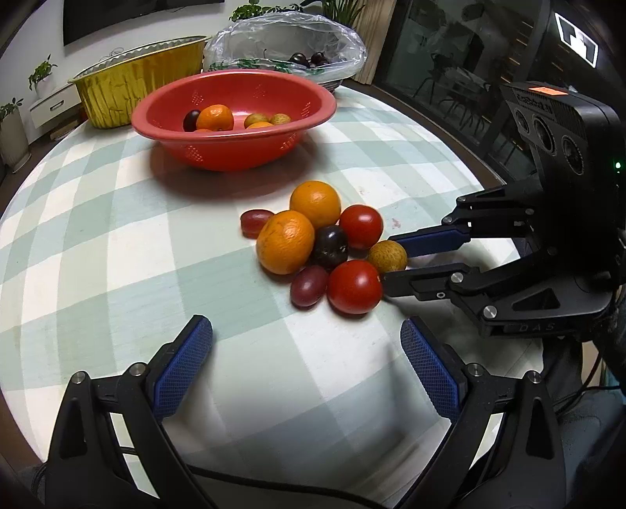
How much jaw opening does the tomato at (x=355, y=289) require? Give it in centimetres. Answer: 3.1 cm
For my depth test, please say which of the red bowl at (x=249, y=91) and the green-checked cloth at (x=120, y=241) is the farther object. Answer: the red bowl
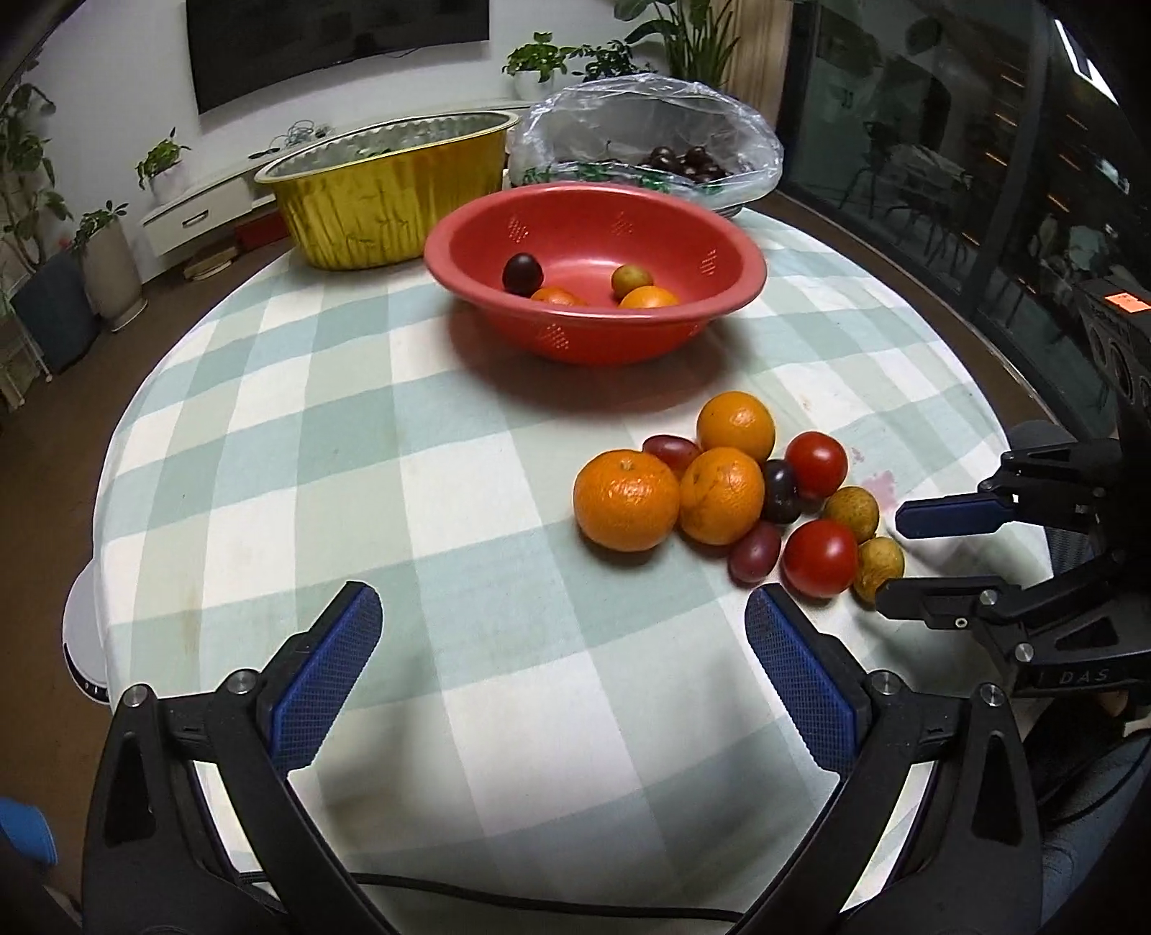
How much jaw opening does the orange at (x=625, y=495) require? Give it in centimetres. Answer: 3.8 cm
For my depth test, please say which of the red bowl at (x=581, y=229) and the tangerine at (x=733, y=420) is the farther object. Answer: the red bowl
